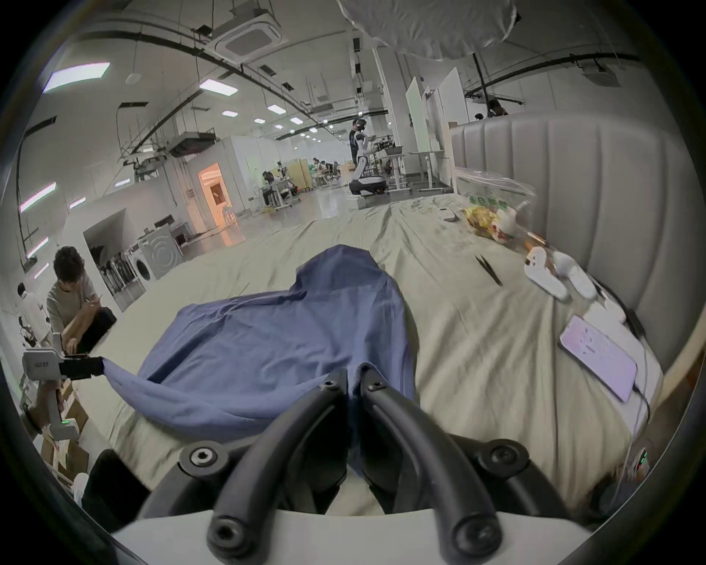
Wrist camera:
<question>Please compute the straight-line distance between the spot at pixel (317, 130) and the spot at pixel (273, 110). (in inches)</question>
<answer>around 70.6 in</answer>
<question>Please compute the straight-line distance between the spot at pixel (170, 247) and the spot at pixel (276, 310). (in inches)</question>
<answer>around 116.1 in</answer>
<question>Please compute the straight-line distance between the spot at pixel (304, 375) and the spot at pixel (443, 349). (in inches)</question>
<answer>around 8.1 in</answer>
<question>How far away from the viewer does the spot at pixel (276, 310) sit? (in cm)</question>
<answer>around 43.4 cm</answer>
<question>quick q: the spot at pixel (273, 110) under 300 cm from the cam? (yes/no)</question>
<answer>no</answer>
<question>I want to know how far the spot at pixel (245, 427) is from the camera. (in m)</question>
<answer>around 0.183 m</answer>
